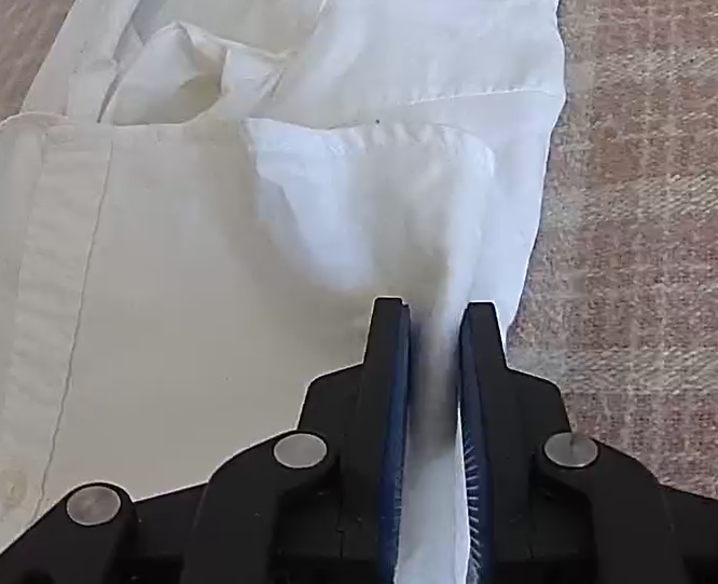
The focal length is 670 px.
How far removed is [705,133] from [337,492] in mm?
111

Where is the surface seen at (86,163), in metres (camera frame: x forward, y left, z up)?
(0.175, 0.077, 0.033)

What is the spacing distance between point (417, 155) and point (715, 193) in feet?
0.211

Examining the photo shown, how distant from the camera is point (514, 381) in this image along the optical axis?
0.318 feet

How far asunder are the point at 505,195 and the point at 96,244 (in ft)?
0.342

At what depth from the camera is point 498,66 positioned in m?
0.153

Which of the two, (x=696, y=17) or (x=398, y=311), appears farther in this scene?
(x=696, y=17)

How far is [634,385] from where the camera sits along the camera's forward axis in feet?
0.394

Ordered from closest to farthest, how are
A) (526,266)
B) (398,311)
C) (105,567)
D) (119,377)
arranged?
(105,567) < (398,311) < (526,266) < (119,377)

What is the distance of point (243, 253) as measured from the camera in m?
0.146

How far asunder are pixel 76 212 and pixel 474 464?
0.133 metres

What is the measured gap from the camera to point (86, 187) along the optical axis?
6.77 inches

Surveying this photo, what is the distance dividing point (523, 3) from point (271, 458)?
0.448 ft

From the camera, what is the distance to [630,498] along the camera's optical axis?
2.81 inches

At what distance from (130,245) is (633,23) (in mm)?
142

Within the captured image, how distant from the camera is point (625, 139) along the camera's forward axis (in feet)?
0.464

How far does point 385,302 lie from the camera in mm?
117

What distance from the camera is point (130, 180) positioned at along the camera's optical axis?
6.52 inches

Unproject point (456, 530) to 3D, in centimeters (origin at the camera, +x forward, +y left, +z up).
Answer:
(11.1, -1.6, -4.2)

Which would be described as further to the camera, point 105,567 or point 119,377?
point 119,377

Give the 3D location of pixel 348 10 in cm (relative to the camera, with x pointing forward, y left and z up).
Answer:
(16.6, 0.4, 7.4)

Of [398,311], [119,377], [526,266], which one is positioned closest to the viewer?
[398,311]

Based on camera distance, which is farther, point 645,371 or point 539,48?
point 539,48
